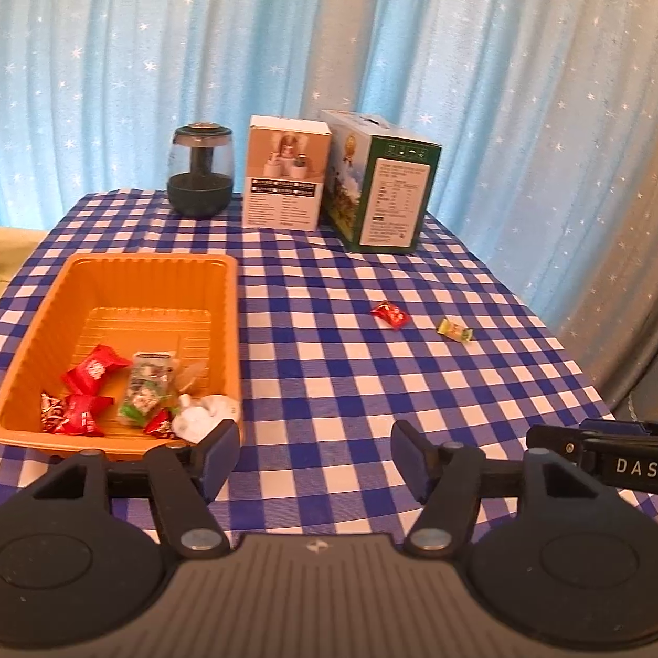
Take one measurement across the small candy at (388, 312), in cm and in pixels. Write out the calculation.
True size ≈ 4.4 cm
Endpoints: (377, 305), (404, 324)
Apparent size = sqrt((404 - 377)^2 + (324 - 305)^2) = 33 px
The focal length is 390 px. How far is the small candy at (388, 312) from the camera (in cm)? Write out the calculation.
Depth = focal length * true size / apparent size = 390 * 4.4 / 33 = 52.0 cm
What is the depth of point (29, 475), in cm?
26.1
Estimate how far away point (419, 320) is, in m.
0.533
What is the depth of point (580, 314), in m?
1.145
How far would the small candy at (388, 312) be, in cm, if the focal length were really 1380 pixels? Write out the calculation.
Depth = focal length * true size / apparent size = 1380 * 4.4 / 33 = 184.0 cm
